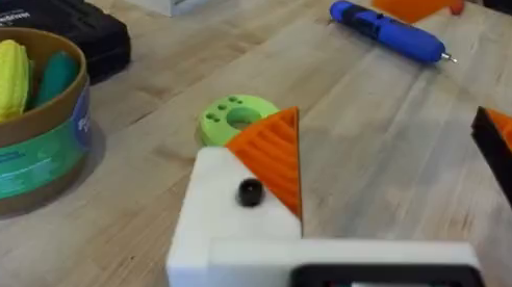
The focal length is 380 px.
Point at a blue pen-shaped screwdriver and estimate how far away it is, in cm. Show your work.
Position in the image: (390, 32)
Opposite edges: (330, 6), (456, 62)
Span in pixels = √((456 − 330)² + (62 − 6)²) = 138 px
Actual span ≈ 23.0 cm
Depth = focal length × actual span / span in pixels = 380 × 23.0 / 138 = 63.3 cm
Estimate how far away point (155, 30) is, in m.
0.55
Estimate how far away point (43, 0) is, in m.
0.45
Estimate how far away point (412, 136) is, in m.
0.45
